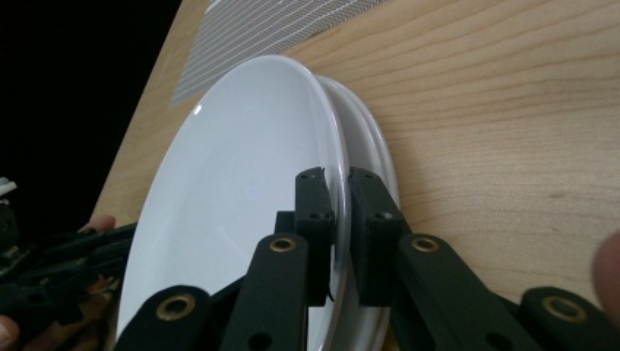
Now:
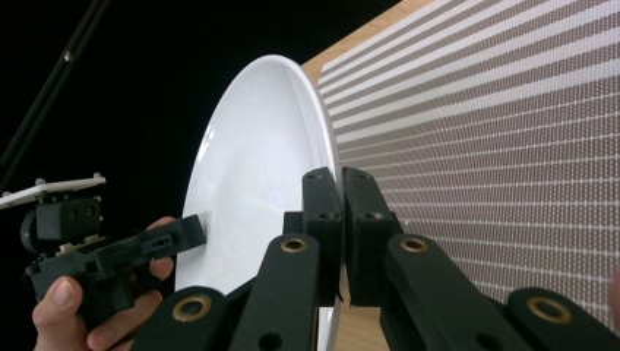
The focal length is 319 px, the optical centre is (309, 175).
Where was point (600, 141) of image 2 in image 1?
out of view
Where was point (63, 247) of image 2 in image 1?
out of view
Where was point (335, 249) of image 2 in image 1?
on the gripper
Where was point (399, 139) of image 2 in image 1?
out of view
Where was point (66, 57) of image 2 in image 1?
out of view
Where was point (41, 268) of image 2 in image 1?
out of view
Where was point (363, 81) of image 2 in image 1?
out of view
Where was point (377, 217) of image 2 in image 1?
on the gripper
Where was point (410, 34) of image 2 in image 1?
out of view
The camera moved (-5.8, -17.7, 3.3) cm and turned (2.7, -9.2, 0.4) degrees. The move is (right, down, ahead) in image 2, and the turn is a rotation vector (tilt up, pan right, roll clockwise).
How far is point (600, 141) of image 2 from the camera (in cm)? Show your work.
Same point in image 1: out of view, so can't triangulate
Depth by eye ≈ 17.2 cm
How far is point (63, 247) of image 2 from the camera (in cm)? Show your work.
Same point in image 1: out of view, so can't triangulate
Depth by eye ≈ 24.5 cm
